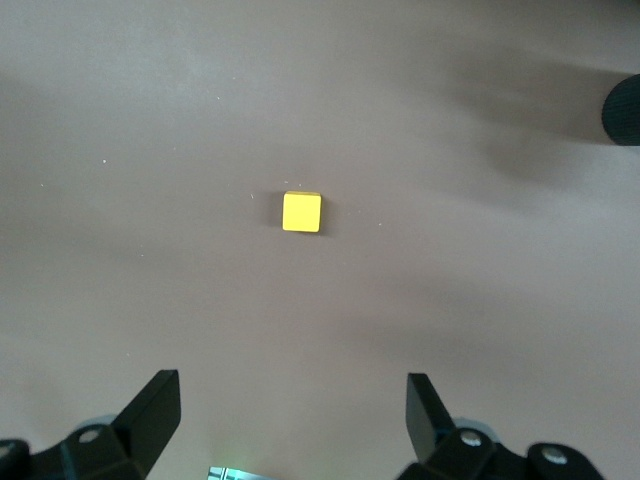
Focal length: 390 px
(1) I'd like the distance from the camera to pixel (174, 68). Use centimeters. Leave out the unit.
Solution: 53
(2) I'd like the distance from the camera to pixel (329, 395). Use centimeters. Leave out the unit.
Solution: 64
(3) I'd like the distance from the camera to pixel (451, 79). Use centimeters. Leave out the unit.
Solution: 53
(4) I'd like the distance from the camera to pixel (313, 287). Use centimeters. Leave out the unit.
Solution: 60
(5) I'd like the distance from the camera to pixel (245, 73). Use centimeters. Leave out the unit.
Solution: 53
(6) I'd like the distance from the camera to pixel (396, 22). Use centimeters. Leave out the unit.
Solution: 51
